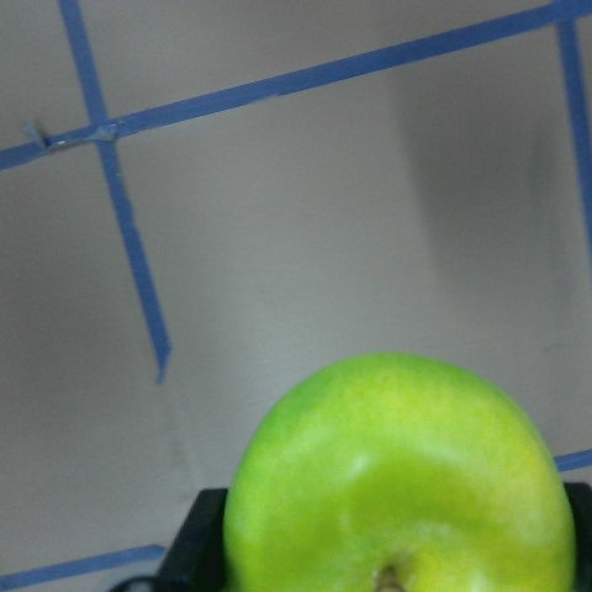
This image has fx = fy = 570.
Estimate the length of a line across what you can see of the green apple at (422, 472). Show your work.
Actual size ~ 7.6 cm
Opposite edges: (236, 472), (556, 472)
Size in the image = 556 - 236 = 320 px
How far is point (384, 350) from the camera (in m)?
0.322
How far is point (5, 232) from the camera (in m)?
0.309
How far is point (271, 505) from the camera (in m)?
0.125
